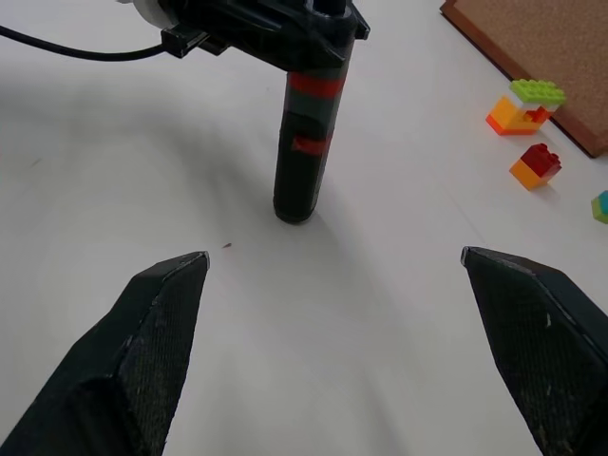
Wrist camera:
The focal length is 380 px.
From the camera's viewpoint, is the spot at pixel (317, 246) closer in than the screwdriver at (308, 133)?

no

How far away does the spot at pixel (590, 148) sit from the point where this was shot?

506 millimetres or so.

camera to the spot at pixel (381, 407) distance pls

I'd say 212 millimetres.

From this vantage point, how far off is the spot at pixel (257, 200)?

Estimated at 290 millimetres.

Camera distance of the spot at pixel (294, 222)?

Estimated at 280 millimetres.

